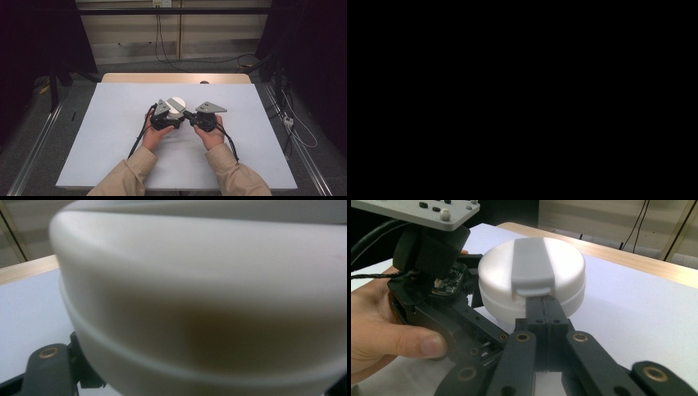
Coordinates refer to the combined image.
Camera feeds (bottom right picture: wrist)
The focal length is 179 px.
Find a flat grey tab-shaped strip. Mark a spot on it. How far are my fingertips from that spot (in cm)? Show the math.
Where the fingertips would meet: at (538, 308), depth ~ 11.2 cm
Flat grey tab-shaped strip: at (532, 264), depth ~ 10.0 cm
Ahead = object depth - fingertip depth = 10.0 - 11.2 = -1.2 cm
Right of the fingertips ~ -0.4 cm
Down from the fingertips ~ -2.5 cm
Straight-line distance = sqrt(ahead**2 + right**2 + down**2) = sqrt((-1.2)**2 + (-0.4)**2 + (-2.5)**2) = 2.8 cm
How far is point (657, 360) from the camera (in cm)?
18.5
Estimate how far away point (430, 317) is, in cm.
10.8
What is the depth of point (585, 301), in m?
0.257
